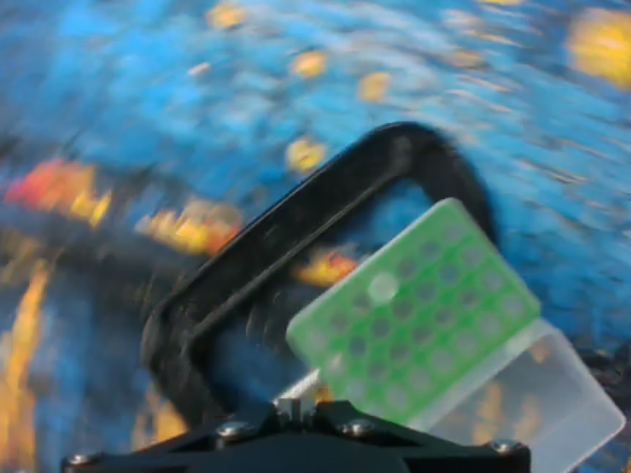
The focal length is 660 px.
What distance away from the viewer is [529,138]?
0.508 meters

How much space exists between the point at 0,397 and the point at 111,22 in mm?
324

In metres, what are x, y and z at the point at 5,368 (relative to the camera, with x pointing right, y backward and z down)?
(-0.257, -0.550, 0.109)

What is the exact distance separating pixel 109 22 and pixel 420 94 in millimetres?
262

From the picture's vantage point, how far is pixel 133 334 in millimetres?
539

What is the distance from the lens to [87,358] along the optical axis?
54.3 cm

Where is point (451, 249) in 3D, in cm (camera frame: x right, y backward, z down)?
(7.9, -38.5, 0.8)

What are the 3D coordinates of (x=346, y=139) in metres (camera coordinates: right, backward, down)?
(0.024, -0.523, -0.077)

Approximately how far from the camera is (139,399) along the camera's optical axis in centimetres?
53.9

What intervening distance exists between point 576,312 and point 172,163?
1.104 ft

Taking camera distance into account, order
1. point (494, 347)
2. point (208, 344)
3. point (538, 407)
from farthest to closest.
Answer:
point (208, 344) → point (538, 407) → point (494, 347)

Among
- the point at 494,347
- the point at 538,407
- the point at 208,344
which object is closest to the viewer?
the point at 494,347

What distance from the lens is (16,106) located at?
0.551m

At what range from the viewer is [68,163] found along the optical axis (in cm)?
54.6

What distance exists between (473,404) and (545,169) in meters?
0.188

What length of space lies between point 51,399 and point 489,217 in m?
0.381

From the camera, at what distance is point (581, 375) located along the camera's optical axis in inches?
16.35

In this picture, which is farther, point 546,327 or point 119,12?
point 119,12

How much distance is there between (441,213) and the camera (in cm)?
38.8

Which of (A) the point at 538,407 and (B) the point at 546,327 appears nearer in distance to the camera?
(B) the point at 546,327

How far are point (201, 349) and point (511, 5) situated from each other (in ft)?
1.188

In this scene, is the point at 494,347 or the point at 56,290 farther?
the point at 56,290

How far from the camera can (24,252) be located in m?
0.549
